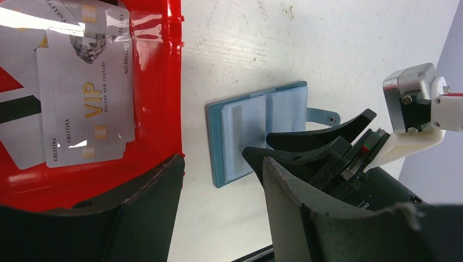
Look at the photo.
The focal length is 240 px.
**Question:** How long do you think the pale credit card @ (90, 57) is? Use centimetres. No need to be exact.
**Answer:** approximately 8 centimetres

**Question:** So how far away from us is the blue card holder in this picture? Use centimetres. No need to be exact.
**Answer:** approximately 30 centimetres

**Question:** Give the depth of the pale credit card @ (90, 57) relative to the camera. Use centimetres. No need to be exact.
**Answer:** approximately 17 centimetres

